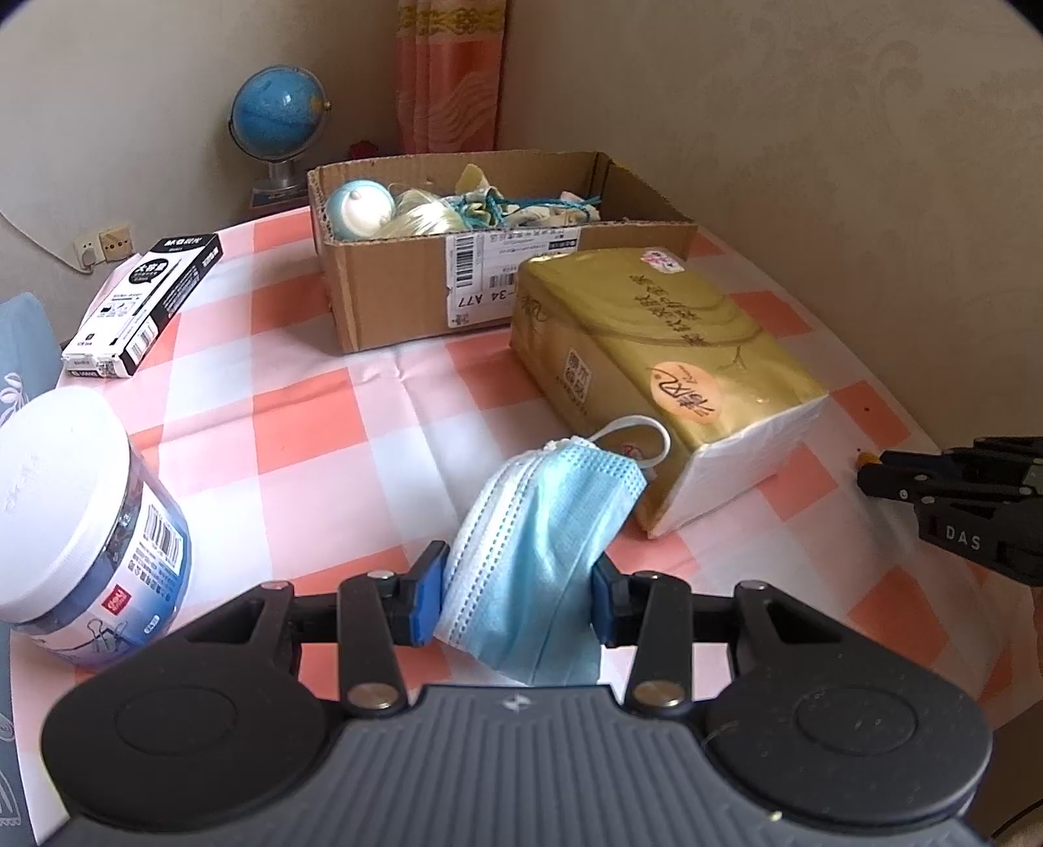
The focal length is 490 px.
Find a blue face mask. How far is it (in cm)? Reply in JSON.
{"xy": [541, 522], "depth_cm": 13.4}
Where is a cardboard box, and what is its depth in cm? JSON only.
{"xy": [392, 292], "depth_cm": 23.1}
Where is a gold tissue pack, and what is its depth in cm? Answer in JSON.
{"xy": [617, 333], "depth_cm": 18.8}
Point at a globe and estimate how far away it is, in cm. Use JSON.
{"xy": [280, 107], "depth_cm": 69.5}
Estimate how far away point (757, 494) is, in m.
0.22
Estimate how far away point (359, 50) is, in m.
0.81
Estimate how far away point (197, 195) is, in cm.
87.7
